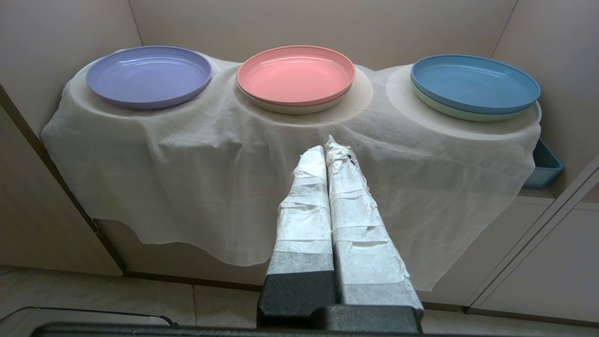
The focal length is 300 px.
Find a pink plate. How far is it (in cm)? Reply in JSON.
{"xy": [294, 75], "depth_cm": 53.7}
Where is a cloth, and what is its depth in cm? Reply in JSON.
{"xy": [179, 170], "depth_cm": 46.6}
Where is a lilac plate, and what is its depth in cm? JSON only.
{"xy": [152, 76], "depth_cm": 53.5}
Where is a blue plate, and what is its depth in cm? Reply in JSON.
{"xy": [473, 83], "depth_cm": 53.7}
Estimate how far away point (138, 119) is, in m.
0.448
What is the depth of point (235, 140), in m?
0.461
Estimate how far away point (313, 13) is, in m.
0.640
